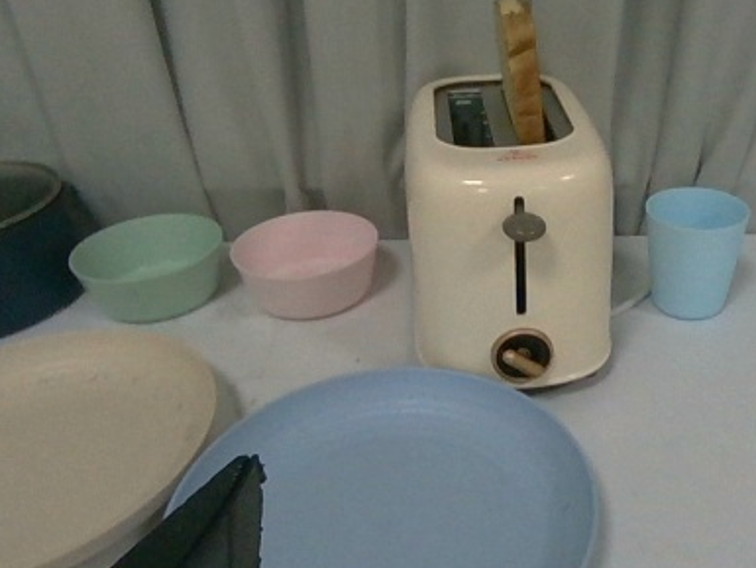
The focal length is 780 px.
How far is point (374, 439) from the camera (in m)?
0.48
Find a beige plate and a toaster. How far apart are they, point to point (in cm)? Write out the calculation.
Beige plate: pixel (34, 453), depth: about 48.1 cm
Toaster: pixel (509, 217), depth: about 44.5 cm
Gap in the image plane: about 32.6 cm
Depth gap = 48.1 - 44.5 = 3.6 cm
Distance = sqrt(gap in the image plane^2 + depth gap^2) = sqrt(32.6^2 + 3.6^2) = 32.8 cm
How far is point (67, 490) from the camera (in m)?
0.45
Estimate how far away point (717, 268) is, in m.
0.58
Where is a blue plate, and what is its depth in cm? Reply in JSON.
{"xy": [431, 502], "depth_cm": 43.8}
